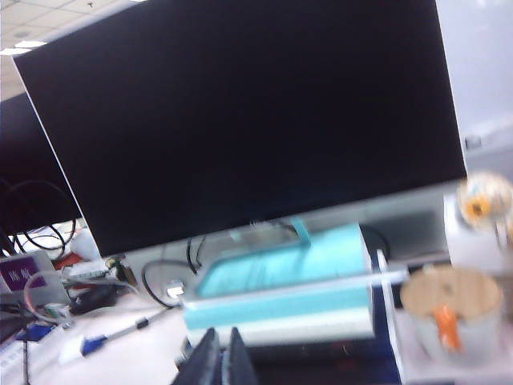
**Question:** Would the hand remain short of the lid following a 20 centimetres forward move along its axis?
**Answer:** yes

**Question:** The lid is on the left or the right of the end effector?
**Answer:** right

